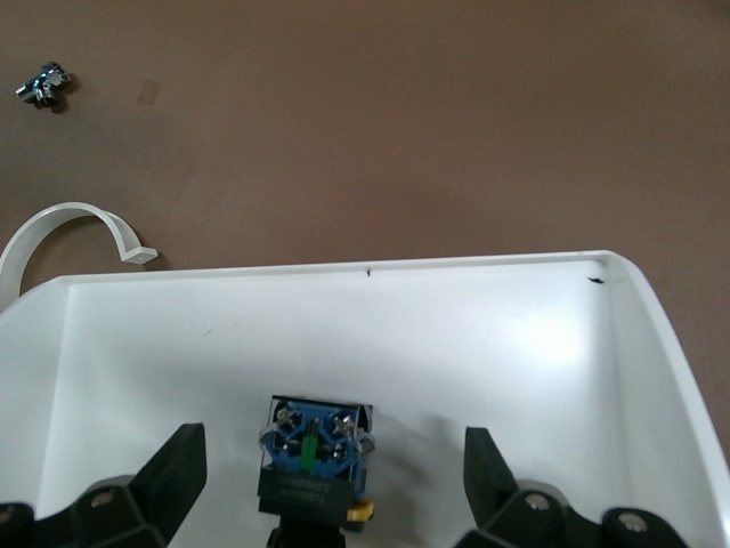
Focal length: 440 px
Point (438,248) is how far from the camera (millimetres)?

approx. 398 millimetres

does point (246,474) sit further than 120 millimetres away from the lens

yes

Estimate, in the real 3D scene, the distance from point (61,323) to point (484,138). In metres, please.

approx. 0.357 metres

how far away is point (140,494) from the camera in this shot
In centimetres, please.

approx. 11.2 centimetres

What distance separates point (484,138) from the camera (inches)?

approx. 16.1 inches

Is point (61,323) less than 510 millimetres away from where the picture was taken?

yes

